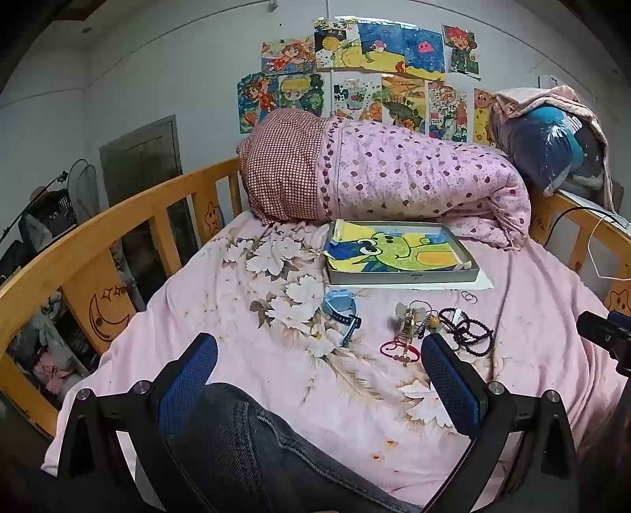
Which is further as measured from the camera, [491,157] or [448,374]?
[491,157]

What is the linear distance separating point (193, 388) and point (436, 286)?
419 millimetres

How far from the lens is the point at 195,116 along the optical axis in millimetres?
707

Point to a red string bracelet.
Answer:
(398,351)

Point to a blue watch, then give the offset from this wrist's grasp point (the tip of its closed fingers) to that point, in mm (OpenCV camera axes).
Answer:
[342, 310], offset (41, 33, 225)

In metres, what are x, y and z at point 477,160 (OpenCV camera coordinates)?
(0.391, -0.252, 0.446)

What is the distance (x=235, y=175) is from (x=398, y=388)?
0.60m

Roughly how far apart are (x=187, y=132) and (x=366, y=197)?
0.73m

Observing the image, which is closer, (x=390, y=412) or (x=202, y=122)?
(x=390, y=412)

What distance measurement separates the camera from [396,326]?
0.34 metres

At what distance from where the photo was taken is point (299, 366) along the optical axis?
285 millimetres

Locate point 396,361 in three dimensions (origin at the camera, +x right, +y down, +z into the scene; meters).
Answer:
(0.106, 0.125, 0.285)

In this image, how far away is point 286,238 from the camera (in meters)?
0.55

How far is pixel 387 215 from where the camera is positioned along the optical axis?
54.7 cm

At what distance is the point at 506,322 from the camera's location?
1.005ft

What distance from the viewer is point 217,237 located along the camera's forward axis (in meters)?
0.52

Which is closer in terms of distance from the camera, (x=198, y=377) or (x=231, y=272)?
(x=198, y=377)

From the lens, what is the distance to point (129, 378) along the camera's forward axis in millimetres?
231

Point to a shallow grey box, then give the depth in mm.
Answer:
[405, 277], 410 mm

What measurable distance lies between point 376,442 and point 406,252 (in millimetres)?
364
